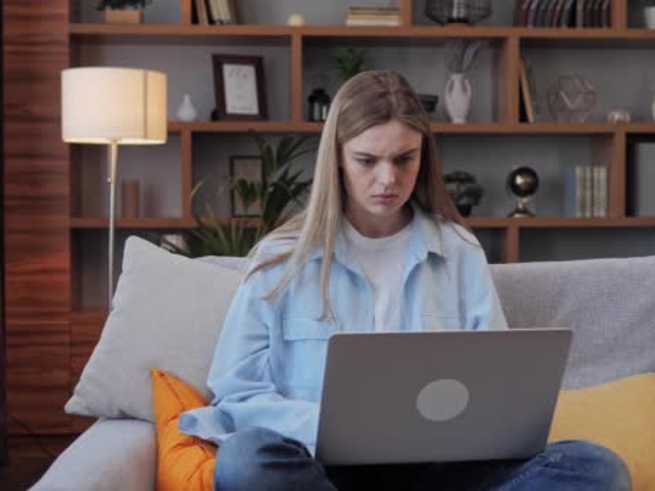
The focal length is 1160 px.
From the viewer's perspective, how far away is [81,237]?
4.65 metres

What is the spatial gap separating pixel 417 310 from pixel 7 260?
2566mm

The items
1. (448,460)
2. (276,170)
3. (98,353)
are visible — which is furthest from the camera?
(276,170)

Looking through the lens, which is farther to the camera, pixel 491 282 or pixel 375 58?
pixel 375 58

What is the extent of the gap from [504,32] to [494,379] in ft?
9.70

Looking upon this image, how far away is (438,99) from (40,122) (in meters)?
1.55

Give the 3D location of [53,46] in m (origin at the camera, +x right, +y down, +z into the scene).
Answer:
(-1.00, -0.73, 4.27)

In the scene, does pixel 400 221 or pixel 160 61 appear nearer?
pixel 400 221

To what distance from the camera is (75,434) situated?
429 cm

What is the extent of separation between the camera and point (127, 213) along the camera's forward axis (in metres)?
4.50

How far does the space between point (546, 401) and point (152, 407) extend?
27.9 inches

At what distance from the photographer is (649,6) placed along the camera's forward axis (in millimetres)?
4580

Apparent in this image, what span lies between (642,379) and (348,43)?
271 cm

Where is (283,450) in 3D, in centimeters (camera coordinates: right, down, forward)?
(-6, 30, 170)

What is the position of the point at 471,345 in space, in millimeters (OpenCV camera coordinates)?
(201, 139, 1616)

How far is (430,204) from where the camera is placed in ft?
7.25

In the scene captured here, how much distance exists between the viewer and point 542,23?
4.50 m

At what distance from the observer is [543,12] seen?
14.7 ft

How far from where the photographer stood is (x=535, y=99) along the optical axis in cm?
469

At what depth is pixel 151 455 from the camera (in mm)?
1908

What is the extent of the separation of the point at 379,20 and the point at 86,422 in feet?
6.10

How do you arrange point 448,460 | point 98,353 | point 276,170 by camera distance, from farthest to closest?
point 276,170, point 98,353, point 448,460

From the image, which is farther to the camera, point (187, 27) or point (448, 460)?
point (187, 27)
